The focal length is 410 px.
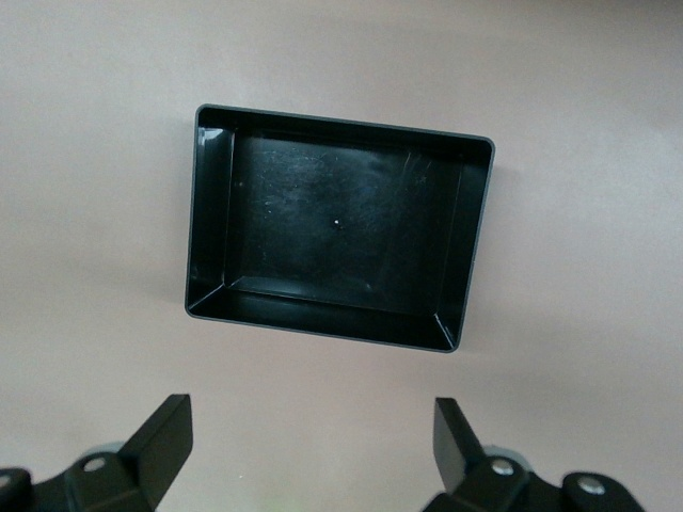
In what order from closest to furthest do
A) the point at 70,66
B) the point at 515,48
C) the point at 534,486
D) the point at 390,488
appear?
the point at 534,486 → the point at 515,48 → the point at 70,66 → the point at 390,488

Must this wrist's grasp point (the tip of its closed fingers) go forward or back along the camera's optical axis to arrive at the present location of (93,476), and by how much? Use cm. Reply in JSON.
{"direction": "back", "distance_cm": 6.2}

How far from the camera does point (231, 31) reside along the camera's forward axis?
1.714 feet

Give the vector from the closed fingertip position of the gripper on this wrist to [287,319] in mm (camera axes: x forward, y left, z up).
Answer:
(339, 58, -15)

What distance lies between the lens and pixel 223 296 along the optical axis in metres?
0.547

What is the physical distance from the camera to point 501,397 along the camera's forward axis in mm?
577

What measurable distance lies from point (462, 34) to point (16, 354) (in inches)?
30.64

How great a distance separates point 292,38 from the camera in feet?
1.702

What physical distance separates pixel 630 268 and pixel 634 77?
0.237m

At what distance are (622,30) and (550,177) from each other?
7.37 inches

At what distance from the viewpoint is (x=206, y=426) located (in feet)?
2.028

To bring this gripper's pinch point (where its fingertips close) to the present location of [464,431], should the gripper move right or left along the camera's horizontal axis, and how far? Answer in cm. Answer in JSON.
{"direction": "right", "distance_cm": 4.7}

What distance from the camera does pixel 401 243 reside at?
55.1 cm

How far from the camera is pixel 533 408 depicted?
0.576 m

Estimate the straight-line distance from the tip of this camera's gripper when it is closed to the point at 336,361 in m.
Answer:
0.432

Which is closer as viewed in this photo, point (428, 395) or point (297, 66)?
point (297, 66)

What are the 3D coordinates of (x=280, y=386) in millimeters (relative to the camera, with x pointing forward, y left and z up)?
(599, 93, -188)

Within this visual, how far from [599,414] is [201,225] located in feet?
1.938

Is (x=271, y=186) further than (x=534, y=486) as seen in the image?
Yes

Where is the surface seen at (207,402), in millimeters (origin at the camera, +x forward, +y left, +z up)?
(612, 203, -216)

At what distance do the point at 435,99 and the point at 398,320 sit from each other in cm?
28.6

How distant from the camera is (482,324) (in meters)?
0.562

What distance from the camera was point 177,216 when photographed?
0.569 metres

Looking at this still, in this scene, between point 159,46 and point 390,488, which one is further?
point 390,488

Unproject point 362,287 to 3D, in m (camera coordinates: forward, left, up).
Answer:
(0.564, -0.025, -0.041)

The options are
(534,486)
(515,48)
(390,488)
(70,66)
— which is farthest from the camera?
(390,488)

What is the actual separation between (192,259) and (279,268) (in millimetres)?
125
